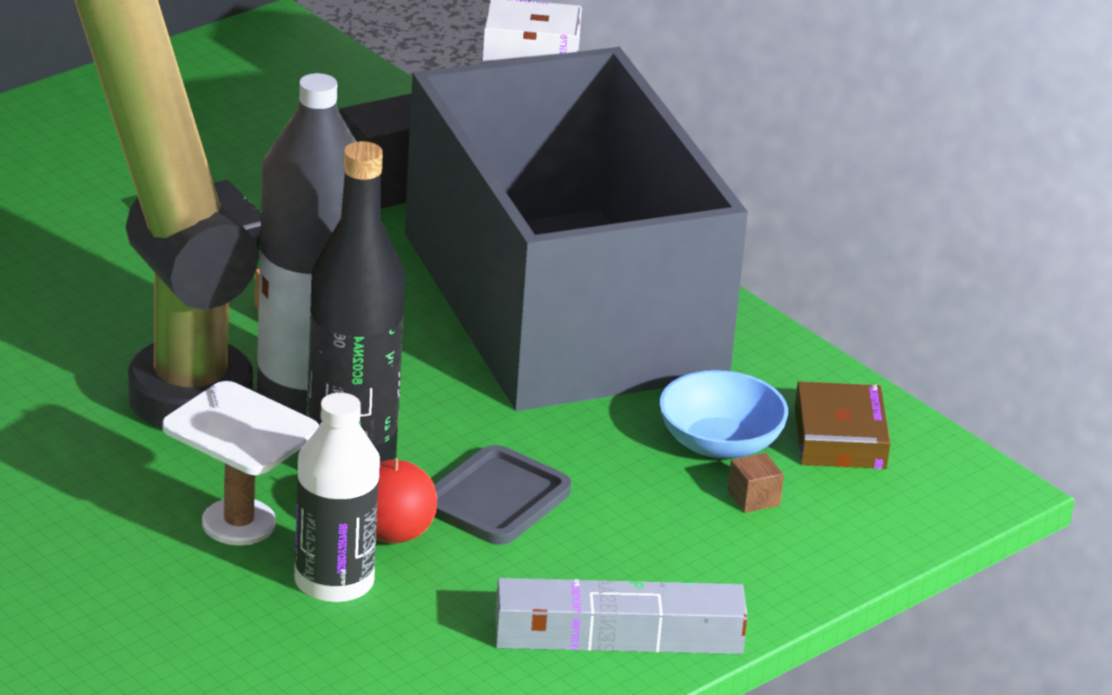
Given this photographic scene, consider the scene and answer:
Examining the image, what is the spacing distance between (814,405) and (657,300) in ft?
0.530

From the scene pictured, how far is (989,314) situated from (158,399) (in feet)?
3.111

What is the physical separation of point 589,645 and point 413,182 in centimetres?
61.6

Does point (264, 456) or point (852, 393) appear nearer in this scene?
point (264, 456)

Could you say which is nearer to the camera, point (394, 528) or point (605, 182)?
point (394, 528)

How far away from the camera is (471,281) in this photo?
3188 mm

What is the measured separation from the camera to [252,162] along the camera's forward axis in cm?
344.4

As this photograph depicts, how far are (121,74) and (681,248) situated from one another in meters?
0.520

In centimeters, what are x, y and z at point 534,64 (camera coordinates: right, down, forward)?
(-1.9, -25.6, 329.2)

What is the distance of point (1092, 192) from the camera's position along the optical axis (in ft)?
11.293

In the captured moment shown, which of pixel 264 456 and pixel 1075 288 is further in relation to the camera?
pixel 1075 288

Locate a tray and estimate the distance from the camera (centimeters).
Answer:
[499,494], 301.4 centimeters

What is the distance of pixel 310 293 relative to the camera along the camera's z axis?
9.864 feet

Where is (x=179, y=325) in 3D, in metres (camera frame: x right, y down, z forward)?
(-0.313, -0.018, 3.028)

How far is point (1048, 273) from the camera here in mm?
3524

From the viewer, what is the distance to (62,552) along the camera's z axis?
2915 millimetres

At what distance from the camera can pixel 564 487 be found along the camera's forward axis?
3.015 metres

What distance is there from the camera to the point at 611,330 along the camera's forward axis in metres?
3.113
